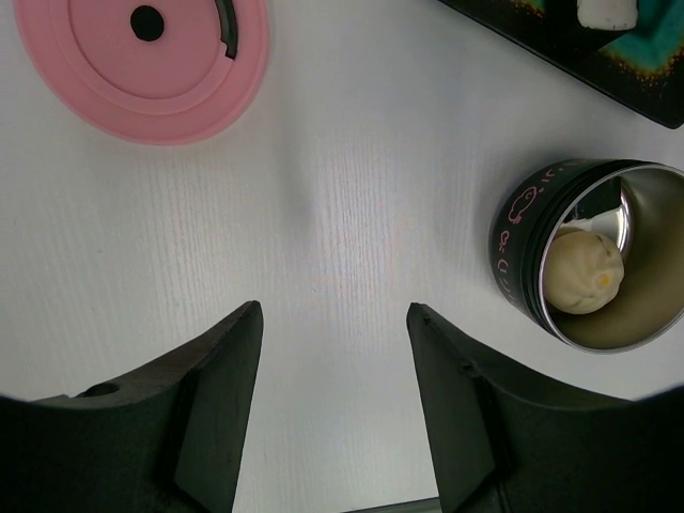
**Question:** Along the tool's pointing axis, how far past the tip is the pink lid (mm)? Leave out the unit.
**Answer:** 137

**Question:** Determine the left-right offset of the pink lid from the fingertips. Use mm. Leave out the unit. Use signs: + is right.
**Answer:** -98

